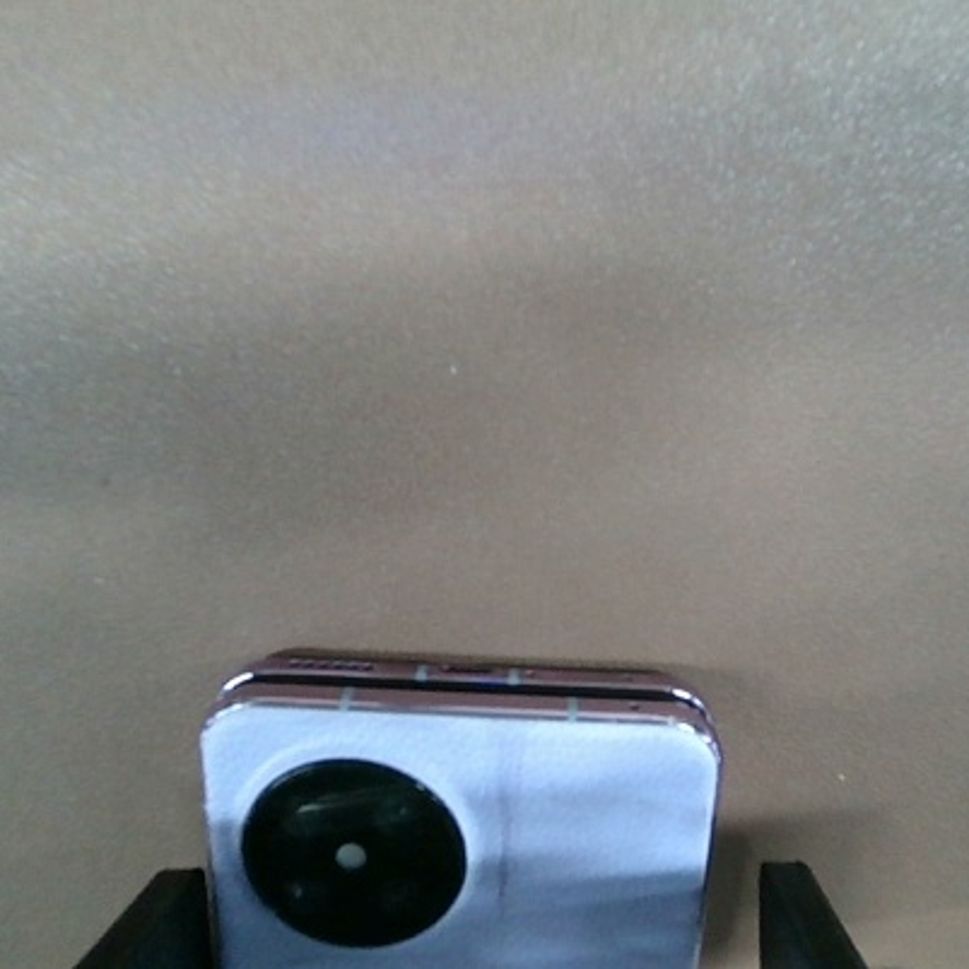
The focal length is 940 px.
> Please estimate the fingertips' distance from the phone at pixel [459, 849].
Around 4.1 cm to the phone at pixel [459, 849].
